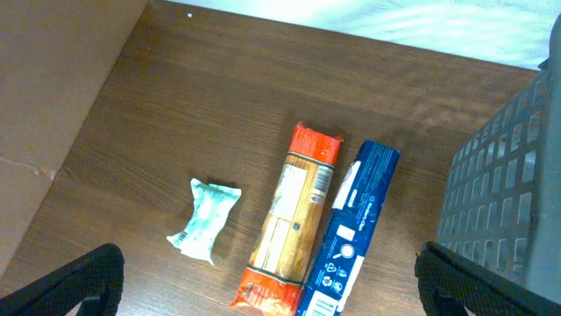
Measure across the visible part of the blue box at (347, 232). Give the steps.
Actual size ≈ 5.8 cm
Endpoints: (327, 225), (369, 241)
Size in pixels = √((369 - 327)² + (241 - 225)²) = 45 px
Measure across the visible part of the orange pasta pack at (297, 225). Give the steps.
Actual size ≈ 7.7 cm
Endpoints: (267, 214), (316, 232)
Size in pixels = √((316 - 267)² + (232 - 214)²) = 52 px
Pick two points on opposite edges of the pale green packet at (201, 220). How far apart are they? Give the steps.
Actual size ≈ 11.7 cm
Endpoints: (188, 256), (216, 184)
Size in pixels = √((216 - 188)² + (256 - 184)²) = 77 px
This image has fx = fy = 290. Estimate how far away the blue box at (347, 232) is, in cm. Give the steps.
Depth = focal length · actual size / size in pixels = 290 · 5.8 / 45 = 37.4 cm
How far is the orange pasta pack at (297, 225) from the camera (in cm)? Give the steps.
Depth = focal length · actual size / size in pixels = 290 · 7.7 / 52 = 42.9 cm
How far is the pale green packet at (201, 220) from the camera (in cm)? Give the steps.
Depth = focal length · actual size / size in pixels = 290 · 11.7 / 77 = 44.1 cm
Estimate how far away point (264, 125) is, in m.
0.512
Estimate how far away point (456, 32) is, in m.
0.471
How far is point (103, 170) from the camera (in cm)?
51.8
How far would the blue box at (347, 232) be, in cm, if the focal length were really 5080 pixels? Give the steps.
Depth = focal length · actual size / size in pixels = 5080 · 5.8 / 45 = 654.8 cm
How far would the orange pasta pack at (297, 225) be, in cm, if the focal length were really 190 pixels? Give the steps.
Depth = focal length · actual size / size in pixels = 190 · 7.7 / 52 = 28.1 cm
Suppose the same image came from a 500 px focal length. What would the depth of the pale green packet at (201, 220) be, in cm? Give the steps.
Depth = focal length · actual size / size in pixels = 500 · 11.7 / 77 = 76.0 cm
